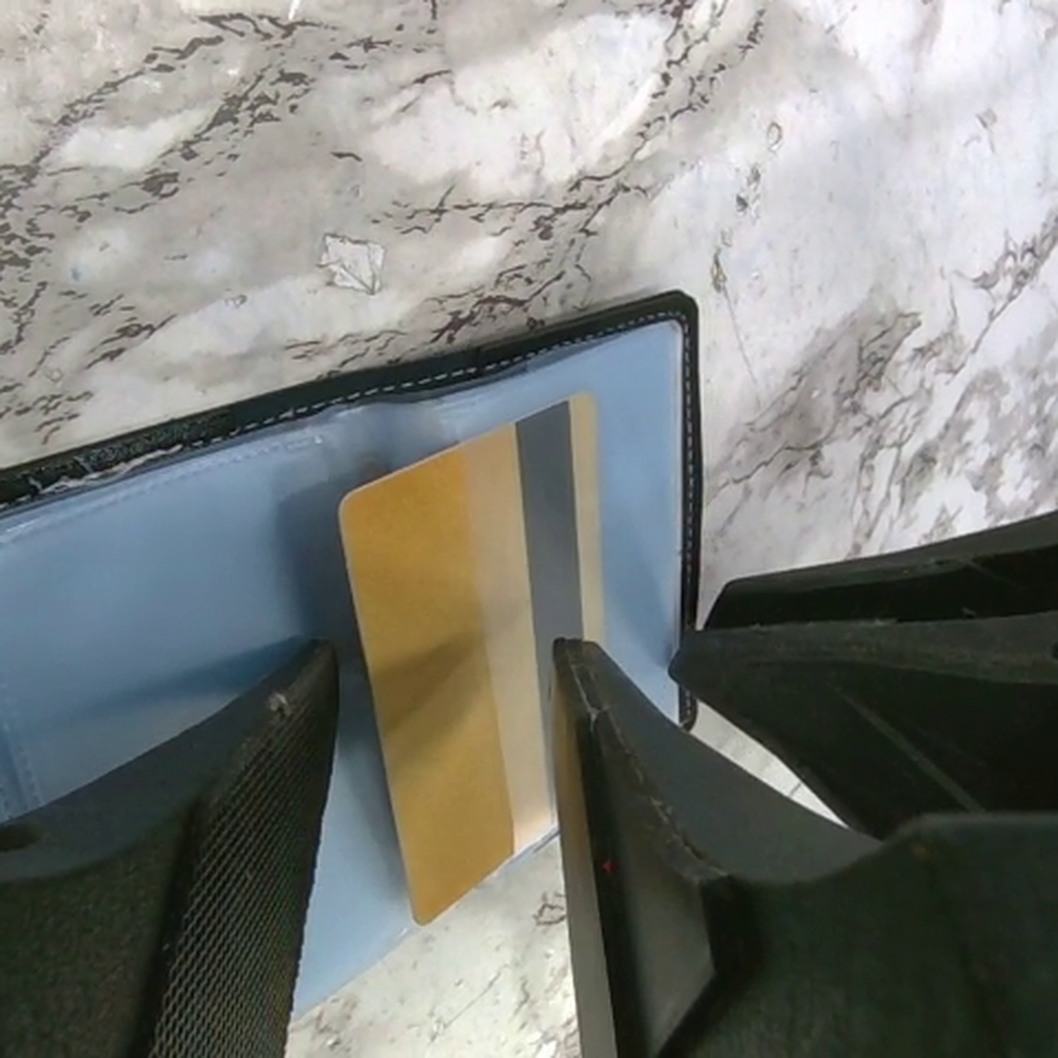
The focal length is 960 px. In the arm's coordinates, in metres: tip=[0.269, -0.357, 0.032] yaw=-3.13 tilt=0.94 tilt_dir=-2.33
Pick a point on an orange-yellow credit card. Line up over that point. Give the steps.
Orange-yellow credit card: pixel (470, 530)
Where the gripper would land: (417, 649)
Error right in the image ≈ 0.011 m
Error up in the image ≈ 0.018 m
Image right, in the arm's axes = (cos(yaw), sin(yaw)) = (cos(-3.13), sin(-3.13)) = (-1.000, -0.012)
Image up, in the arm's axes = (-sin(yaw), cos(yaw)) = (0.012, -1.000)
Move = error right * image right + error up * image up = 0.011 * (-1.000, -0.012) + 0.018 * (0.012, -1.000) = (-0.011, -0.018) m
New position = tip + move = (0.269, -0.357) + (-0.011, -0.018) = (0.258, -0.375) m
Distance to move = sqrt((-0.011)^2 + (-0.018)^2) = 0.021 m
Lined up to begin with (within 0.02 m)? 0.021 >= 0.02, so no
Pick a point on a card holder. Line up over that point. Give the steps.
Card holder: pixel (36, 611)
Where the gripper would land: (417, 649)
Error right in the image ≈ -0.054 m
Error up in the image ≈ 0.017 m
Image right, in the arm's axes = (cos(yaw), sin(yaw)) = (cos(-3.13), sin(-3.13)) = (-1.000, -0.012)
Image up, in the arm's axes = (-sin(yaw), cos(yaw)) = (0.012, -1.000)
Move = error right * image right + error up * image up = -0.054 * (-1.000, -0.012) + 0.017 * (0.012, -1.000) = (0.054, -0.016) m
New position = tip + move = (0.269, -0.357) + (0.054, -0.016) = (0.323, -0.373) m
Distance to move = sqrt(0.054^2 + (-0.016)^2) = 0.056 m
Lined up to begin with (within 0.02 m)? 0.056 >= 0.02, so no
